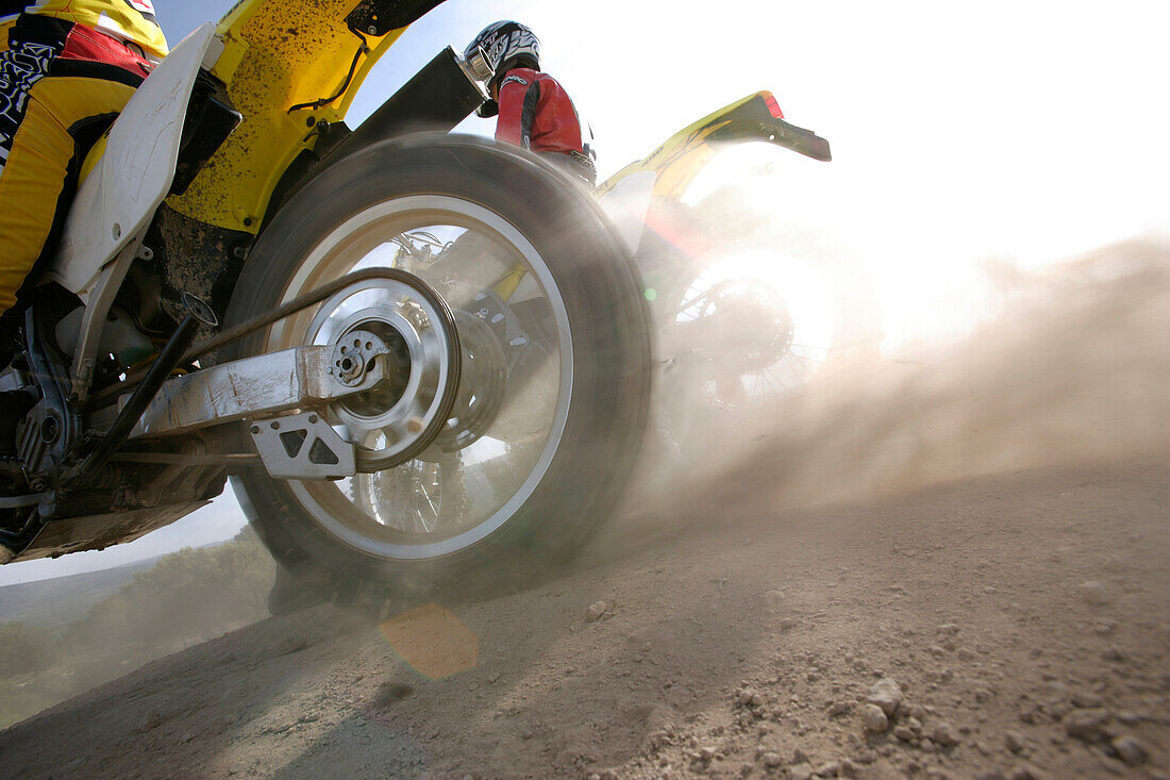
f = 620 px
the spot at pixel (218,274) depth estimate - 41 in
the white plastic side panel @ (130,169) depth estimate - 34 in
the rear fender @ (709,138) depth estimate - 64 in
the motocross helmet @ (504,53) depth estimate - 66 in
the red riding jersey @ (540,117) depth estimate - 61 in
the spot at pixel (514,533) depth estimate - 33 in
